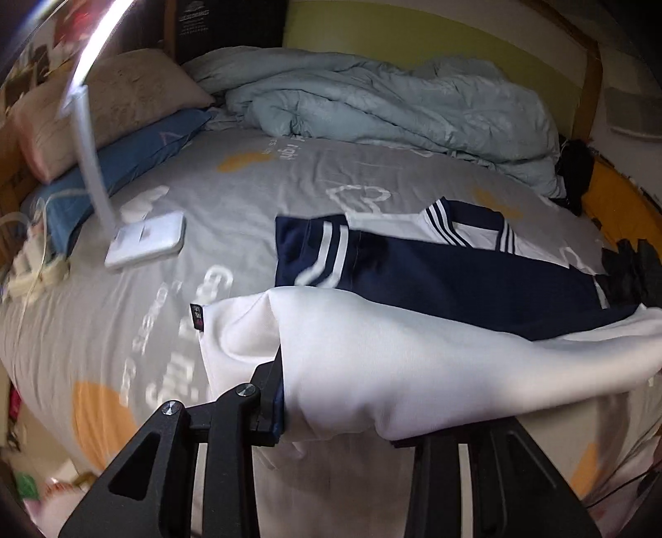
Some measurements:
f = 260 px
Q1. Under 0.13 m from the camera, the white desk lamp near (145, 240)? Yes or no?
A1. no

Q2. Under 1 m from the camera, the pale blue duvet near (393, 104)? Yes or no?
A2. yes

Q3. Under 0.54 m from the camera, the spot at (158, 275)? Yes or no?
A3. yes

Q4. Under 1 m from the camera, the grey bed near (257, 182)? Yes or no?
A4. yes

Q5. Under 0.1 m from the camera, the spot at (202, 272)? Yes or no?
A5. no

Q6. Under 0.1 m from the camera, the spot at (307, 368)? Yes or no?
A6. yes

